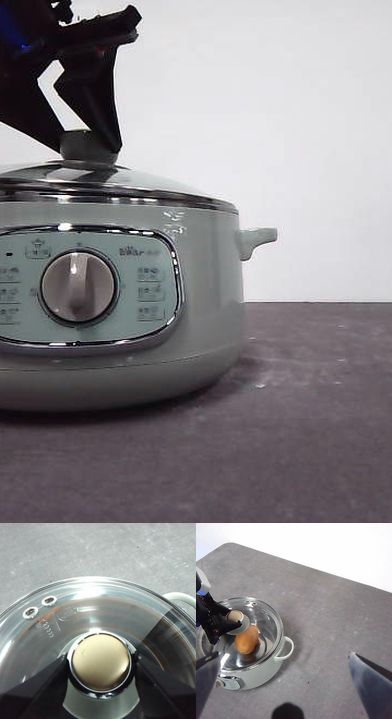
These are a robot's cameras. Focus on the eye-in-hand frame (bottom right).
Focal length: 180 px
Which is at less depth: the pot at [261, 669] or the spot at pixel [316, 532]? the pot at [261, 669]
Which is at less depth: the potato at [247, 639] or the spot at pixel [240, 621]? the spot at pixel [240, 621]
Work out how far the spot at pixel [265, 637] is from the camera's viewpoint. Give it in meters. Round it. roughly 0.58 meters
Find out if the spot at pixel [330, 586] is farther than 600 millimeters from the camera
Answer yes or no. yes
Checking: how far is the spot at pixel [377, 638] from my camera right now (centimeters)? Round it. roughly 66 centimeters
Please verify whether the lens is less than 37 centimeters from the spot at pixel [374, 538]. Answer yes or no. no
